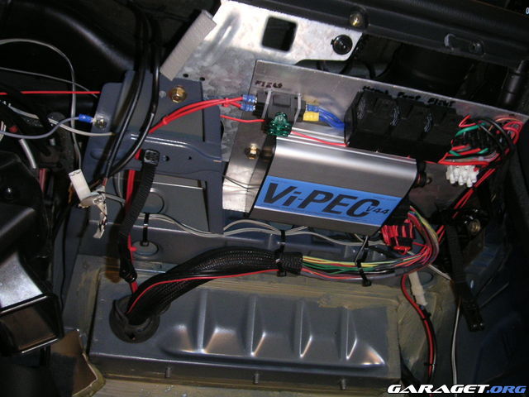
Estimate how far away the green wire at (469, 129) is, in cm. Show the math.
Endpoints: (455, 135), (481, 126)
Physical size ≈ 2.3 cm
Size in pixels = √((481 − 455)² + (135 − 126)²) = 28 px
Focal length ≈ 580 px
Depth = focal length × physical size / size in pixels = 580 × 2.3 / 28 = 47.6 cm
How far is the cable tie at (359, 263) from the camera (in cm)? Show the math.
Endpoints: (363, 237), (366, 286)
Physical size ≈ 5.1 cm
Size in pixels = √((366 − 363)² + (286 − 237)²) = 49 px
Depth = focal length × physical size / size in pixels = 580 × 5.1 / 49 = 60.4 cm
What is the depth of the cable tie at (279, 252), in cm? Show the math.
Endpoints: (281, 229), (281, 276)
Physical size ≈ 5.0 cm
Size in pixels = 276 − 229 = 47 px
Depth = focal length × physical size / size in pixels = 580 × 5.0 / 47 = 61.7 cm
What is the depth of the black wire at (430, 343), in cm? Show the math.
Endpoints: (424, 307), (431, 379)
Physical size ≈ 7.5 cm
Size in pixels = √((431 − 424)² + (379 − 307)²) = 72 px
Depth = focal length × physical size / size in pixels = 580 × 7.5 / 72 = 60.4 cm
